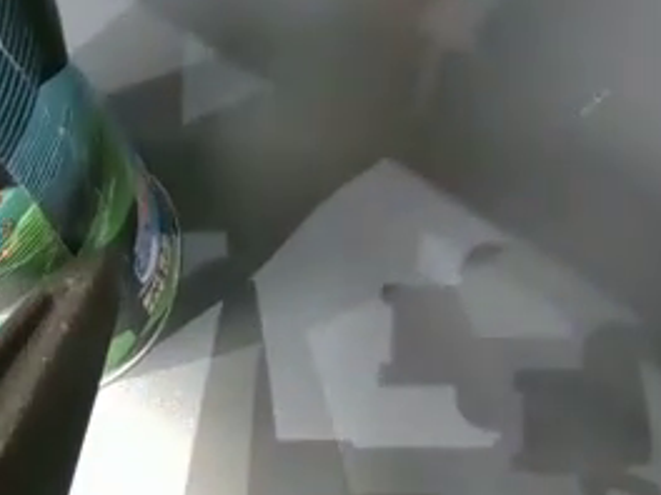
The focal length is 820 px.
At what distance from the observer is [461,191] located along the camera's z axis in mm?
215

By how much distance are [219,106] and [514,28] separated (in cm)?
8.7

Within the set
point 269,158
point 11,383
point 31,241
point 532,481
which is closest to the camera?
point 11,383

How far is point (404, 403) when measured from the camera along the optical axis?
19.2 cm

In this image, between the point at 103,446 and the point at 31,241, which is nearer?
the point at 31,241

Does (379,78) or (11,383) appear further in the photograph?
(379,78)

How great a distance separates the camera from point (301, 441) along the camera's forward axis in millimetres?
187

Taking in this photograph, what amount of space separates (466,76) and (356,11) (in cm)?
3.7

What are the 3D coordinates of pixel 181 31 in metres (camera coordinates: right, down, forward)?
(-0.041, -0.059, 0.233)

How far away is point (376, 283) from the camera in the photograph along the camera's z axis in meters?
0.204

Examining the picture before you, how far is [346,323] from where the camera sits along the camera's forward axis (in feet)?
0.653

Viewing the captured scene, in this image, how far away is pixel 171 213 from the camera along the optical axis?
200 millimetres

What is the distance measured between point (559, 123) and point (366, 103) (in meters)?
0.053

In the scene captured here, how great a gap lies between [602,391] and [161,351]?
4.21 inches

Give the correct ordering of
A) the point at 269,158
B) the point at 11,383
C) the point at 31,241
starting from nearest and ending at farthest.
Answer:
the point at 11,383 → the point at 31,241 → the point at 269,158

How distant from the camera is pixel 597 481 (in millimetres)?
186

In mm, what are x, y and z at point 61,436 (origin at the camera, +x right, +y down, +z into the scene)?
(-33, 24, 102)

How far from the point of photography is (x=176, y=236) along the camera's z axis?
0.201 metres

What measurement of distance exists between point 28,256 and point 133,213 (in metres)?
0.031

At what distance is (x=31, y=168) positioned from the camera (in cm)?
11.5

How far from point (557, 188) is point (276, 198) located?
74 mm

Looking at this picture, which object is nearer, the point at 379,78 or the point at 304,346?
the point at 304,346

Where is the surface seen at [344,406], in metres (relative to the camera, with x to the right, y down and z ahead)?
(0.003, 0.038, 0.191)
